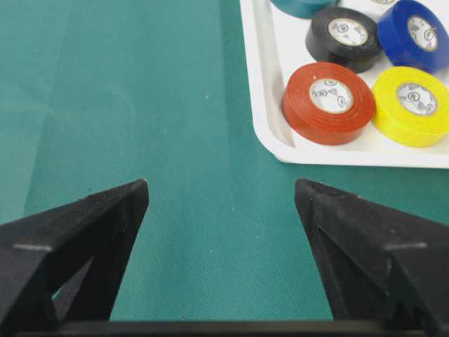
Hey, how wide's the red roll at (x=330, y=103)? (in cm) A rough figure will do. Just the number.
7

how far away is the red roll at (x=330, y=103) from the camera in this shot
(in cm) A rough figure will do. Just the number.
37

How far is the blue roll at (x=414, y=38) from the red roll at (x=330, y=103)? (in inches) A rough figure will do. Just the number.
5

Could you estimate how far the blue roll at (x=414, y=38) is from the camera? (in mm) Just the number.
411

